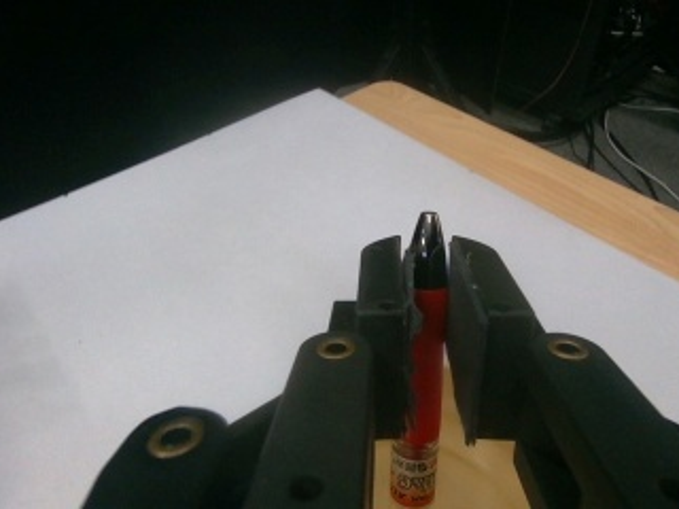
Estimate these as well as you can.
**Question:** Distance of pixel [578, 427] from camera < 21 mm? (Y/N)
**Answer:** N

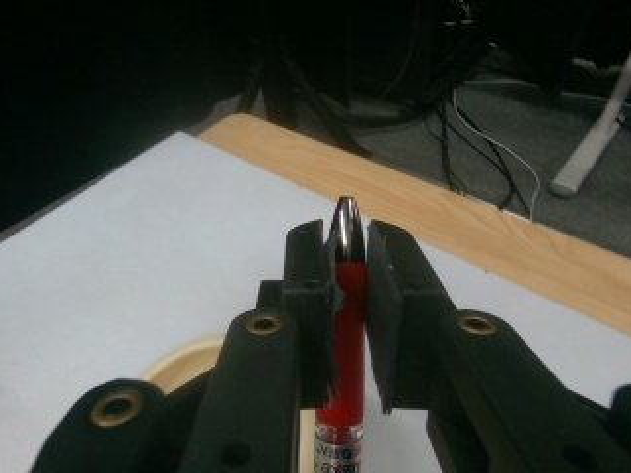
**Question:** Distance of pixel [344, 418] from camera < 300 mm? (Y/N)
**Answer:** Y

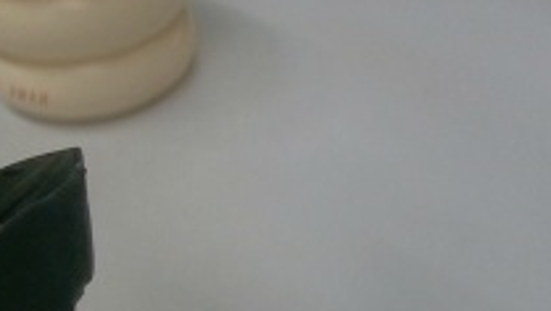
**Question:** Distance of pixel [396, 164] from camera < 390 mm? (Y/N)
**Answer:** Y

